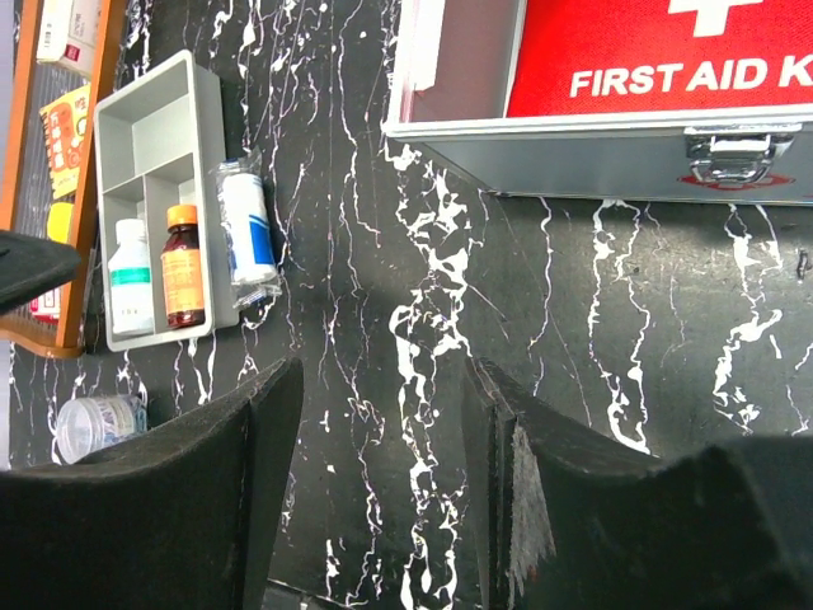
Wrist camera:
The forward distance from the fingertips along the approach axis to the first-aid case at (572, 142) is 8 cm.
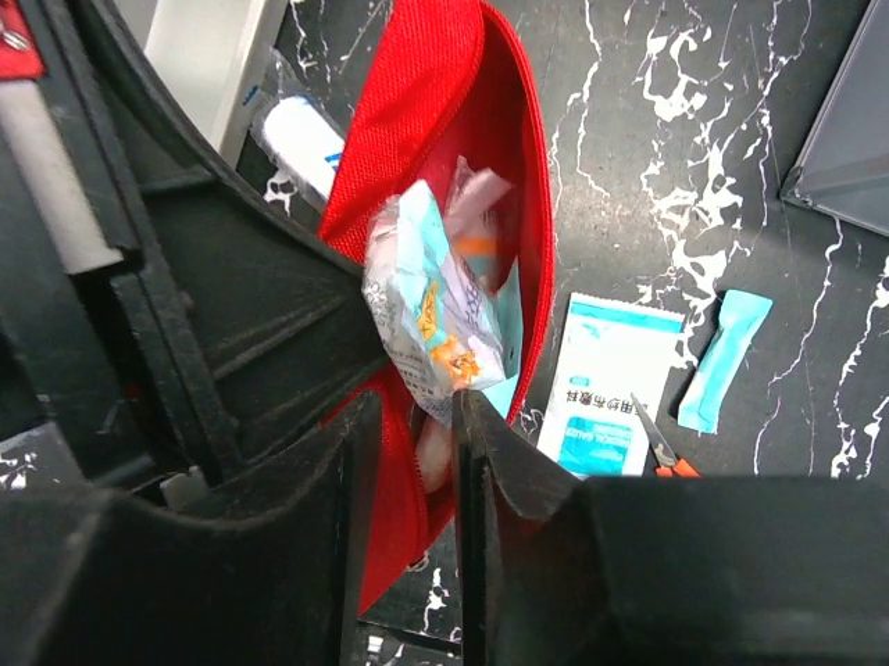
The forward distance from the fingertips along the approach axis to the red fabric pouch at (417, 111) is 5 cm.
